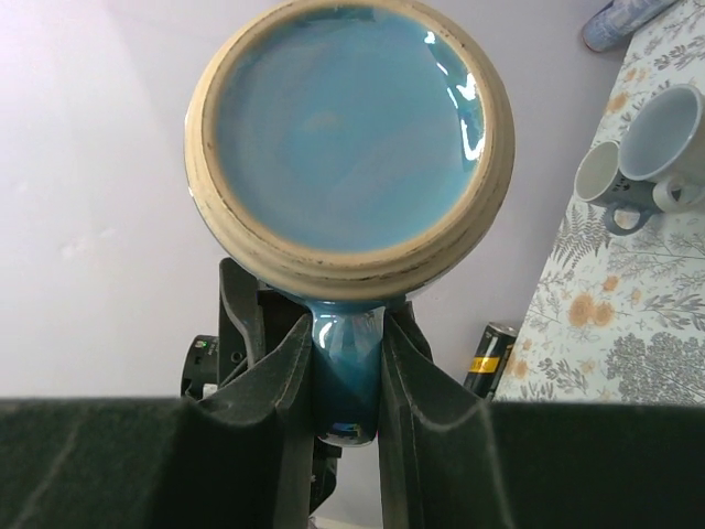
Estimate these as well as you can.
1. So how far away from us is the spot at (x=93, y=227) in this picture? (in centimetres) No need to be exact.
approximately 67 centimetres
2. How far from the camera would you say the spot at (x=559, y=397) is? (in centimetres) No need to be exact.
approximately 55 centimetres
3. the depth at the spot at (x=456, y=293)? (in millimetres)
approximately 724 millimetres
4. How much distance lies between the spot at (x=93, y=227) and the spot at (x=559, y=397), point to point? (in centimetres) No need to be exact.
approximately 72 centimetres
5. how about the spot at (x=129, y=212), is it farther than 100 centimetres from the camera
no
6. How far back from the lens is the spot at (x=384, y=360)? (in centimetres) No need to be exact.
approximately 10 centimetres
